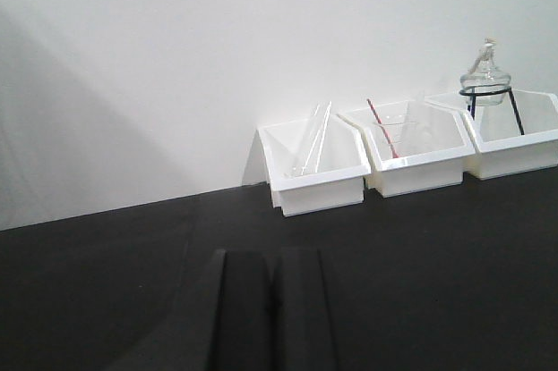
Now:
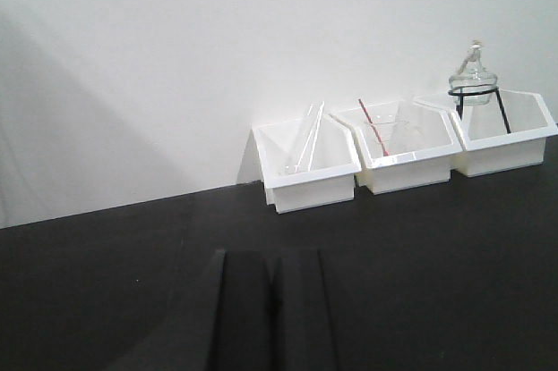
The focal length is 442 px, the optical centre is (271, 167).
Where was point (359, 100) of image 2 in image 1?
[368, 100]
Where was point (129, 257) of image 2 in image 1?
[132, 261]
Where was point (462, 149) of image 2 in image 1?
[475, 151]
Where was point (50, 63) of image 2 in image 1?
[53, 62]
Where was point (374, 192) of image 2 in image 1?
[384, 195]
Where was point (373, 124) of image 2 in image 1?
[382, 125]
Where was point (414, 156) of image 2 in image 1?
[425, 158]
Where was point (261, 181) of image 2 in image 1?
[266, 183]
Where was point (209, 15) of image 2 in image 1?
[214, 13]
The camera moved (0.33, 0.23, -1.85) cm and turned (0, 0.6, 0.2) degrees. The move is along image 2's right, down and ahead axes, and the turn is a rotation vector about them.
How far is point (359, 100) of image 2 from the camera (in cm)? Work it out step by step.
In image 1: (368, 100)
Lens distortion: small
With the camera's turn undone = (368, 100) rotated by (0, -0.6, -0.2) degrees = (363, 100)
Disparity in x = 363 − 359 = 4 px, too small to triangulate
Depth by eye ≈ 87.2 cm
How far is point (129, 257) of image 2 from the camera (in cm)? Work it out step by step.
In image 1: (132, 261)
Lens distortion: small
With the camera's turn undone = (132, 261) rotated by (0, -0.6, -0.2) degrees = (127, 262)
Disparity in y = 262 − 257 = 5 px, too small to triangulate
Depth by eye ≈ 64.7 cm
